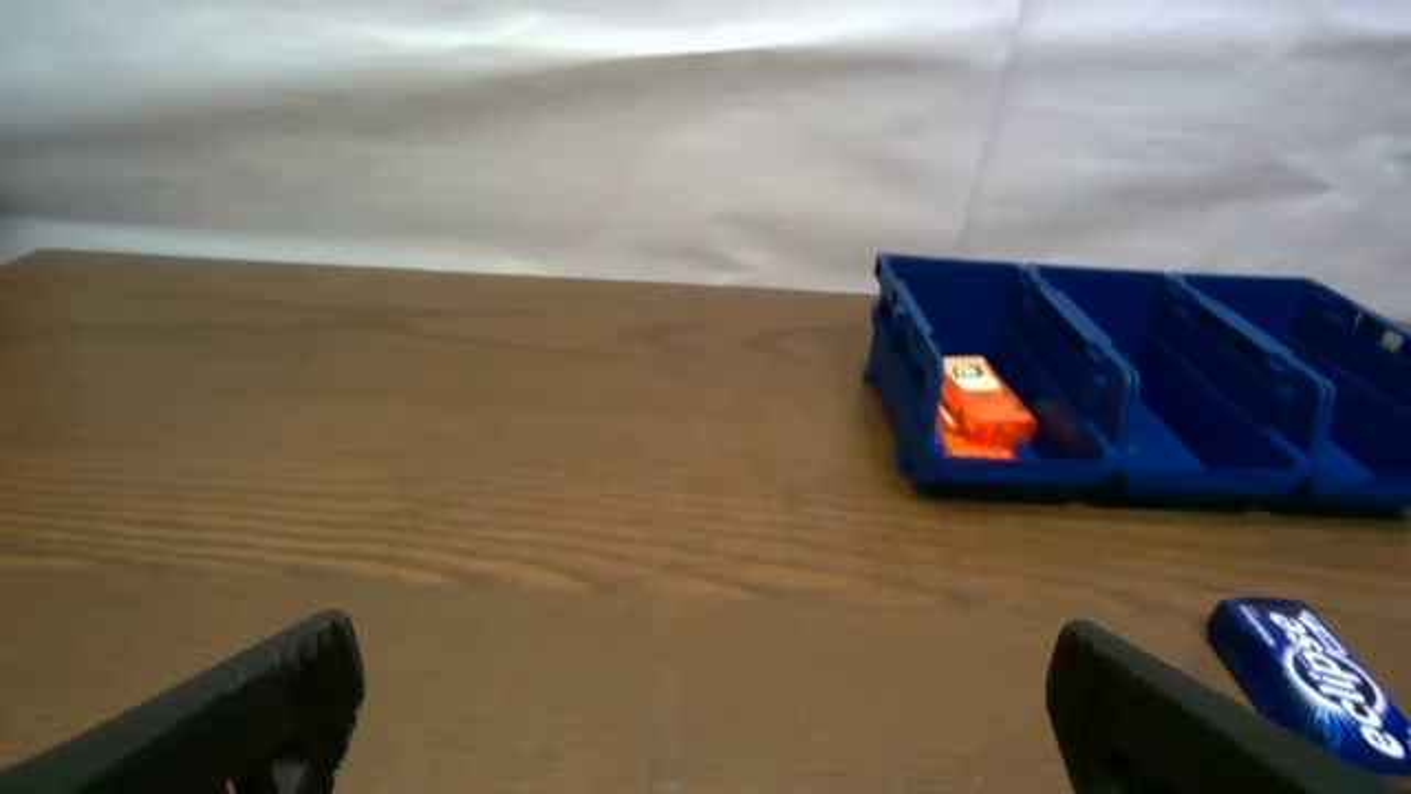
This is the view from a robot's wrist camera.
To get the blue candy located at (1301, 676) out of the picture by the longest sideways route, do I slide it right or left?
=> left
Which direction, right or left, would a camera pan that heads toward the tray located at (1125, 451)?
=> right
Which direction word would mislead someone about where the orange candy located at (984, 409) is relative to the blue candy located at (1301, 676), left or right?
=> right
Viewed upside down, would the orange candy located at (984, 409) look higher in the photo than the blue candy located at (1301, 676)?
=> no
